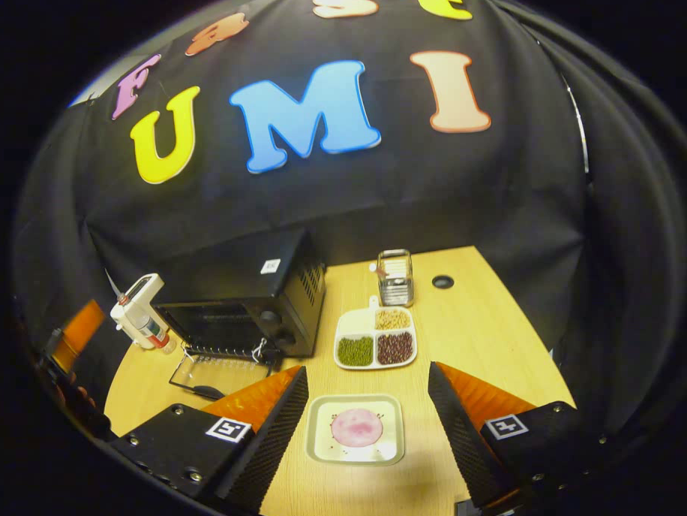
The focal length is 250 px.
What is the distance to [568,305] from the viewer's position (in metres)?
0.549

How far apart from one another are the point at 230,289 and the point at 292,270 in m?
0.117

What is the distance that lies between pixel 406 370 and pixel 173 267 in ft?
2.593

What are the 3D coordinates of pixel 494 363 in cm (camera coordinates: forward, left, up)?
(32.0, -26.1, -20.8)

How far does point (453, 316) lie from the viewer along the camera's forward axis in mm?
454

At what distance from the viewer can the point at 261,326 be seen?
0.380 m

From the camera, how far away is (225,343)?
43.9cm

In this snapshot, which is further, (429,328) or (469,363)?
(429,328)

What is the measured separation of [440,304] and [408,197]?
0.301 meters

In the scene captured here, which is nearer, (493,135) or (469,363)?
(469,363)

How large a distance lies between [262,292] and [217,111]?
0.543 meters

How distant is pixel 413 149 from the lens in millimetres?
490

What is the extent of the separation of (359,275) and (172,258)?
633 mm

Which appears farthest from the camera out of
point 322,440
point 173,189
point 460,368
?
point 173,189

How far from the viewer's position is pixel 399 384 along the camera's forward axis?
13.57 inches

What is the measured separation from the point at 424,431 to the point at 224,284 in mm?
434

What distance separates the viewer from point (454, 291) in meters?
0.522

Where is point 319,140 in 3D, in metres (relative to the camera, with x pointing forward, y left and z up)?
(0.493, 0.060, 0.307)

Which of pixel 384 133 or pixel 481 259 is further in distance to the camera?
pixel 481 259

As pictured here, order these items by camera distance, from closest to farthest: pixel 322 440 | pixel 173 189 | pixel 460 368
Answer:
pixel 322 440 → pixel 460 368 → pixel 173 189

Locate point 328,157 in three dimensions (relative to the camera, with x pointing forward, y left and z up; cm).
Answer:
(51.5, 3.8, 26.6)

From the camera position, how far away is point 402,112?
44.3 centimetres

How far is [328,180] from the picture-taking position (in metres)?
0.545
